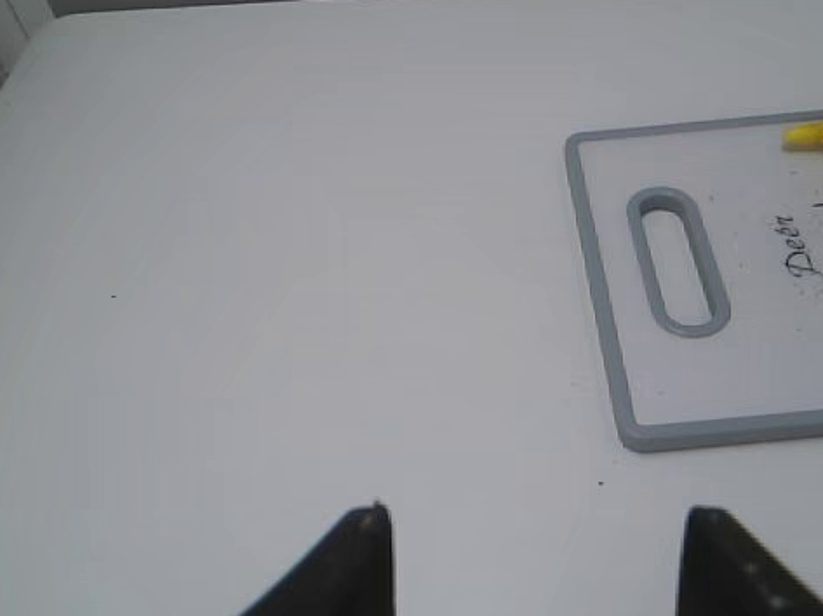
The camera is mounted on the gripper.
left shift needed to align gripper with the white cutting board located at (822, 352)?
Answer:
nope
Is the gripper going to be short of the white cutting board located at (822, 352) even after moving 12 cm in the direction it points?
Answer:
yep
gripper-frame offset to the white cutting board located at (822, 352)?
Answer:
right 14.3 cm, then down 7.6 cm, then forward 28.8 cm
